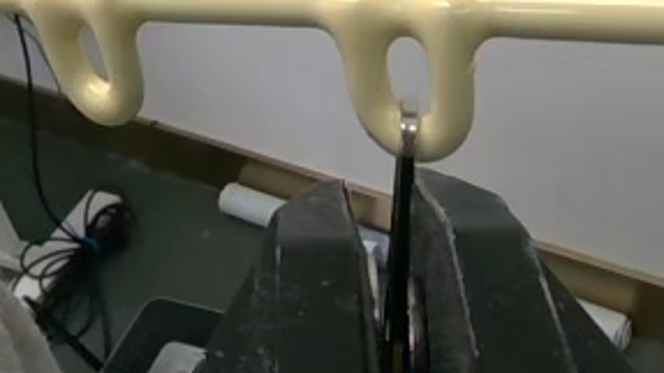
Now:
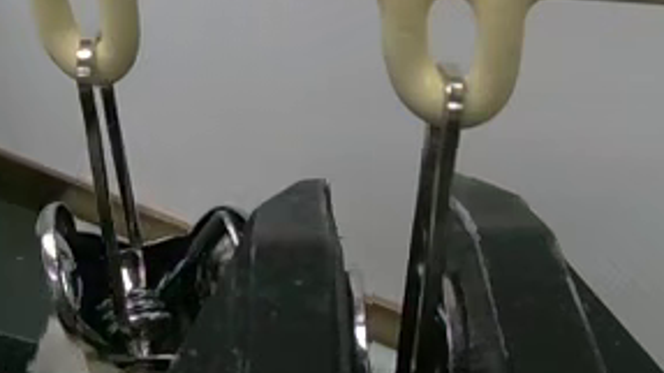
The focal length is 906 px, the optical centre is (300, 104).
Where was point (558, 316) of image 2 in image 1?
on the gripper
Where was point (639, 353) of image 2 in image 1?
on the gripper
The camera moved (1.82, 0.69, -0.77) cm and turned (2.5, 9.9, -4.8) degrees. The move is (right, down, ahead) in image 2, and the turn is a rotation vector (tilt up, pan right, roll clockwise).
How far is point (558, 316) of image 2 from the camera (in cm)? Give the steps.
Same point in image 1: it moves with the camera, so can't triangulate
Estimated depth ~ 7.2 cm
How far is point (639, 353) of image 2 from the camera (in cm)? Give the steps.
Same point in image 1: it moves with the camera, so can't triangulate
Estimated depth ~ 7.0 cm
